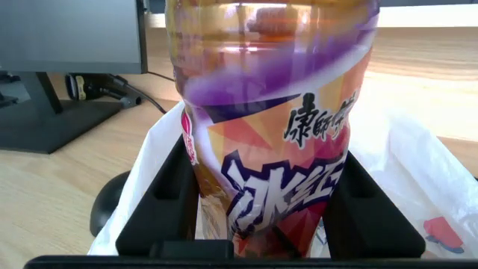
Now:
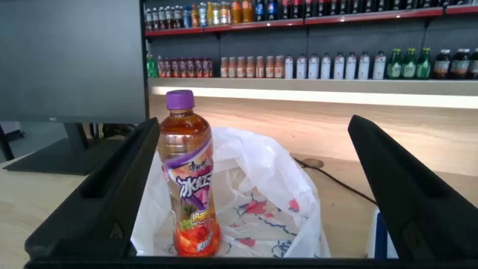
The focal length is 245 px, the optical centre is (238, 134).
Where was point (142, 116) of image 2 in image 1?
[134, 61]
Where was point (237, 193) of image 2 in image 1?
hidden
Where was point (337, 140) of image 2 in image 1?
[441, 105]
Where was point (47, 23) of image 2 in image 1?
out of view
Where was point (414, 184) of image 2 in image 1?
on the gripper
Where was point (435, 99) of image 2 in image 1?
out of view
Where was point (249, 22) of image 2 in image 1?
out of view
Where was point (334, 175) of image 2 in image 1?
hidden
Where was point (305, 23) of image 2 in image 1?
out of view
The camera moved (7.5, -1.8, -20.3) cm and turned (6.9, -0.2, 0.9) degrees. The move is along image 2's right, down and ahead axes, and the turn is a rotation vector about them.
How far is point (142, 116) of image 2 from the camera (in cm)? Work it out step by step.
In image 1: (134, 61)
Lens distortion: small
Without the rotation = (134, 61) rotated by (-6.9, 0.2, -0.9) degrees = (137, 94)
Shift in y = 94 − 116 = -22 px
Pixels from centre = 94 − 134 = -40 px
Depth = (focal length × move down − pixels from centre × move ahead) ÷ shift = (245 × (-1.8) − (-40) × (-20.3)) ÷ (-22) = (-441 − 812) ÷ (-22) = -1253 ÷ (-22) = 57.0 cm
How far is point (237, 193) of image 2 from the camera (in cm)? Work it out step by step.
In image 1: hidden, so can't triangulate
Depth by eye ≈ 46.0 cm
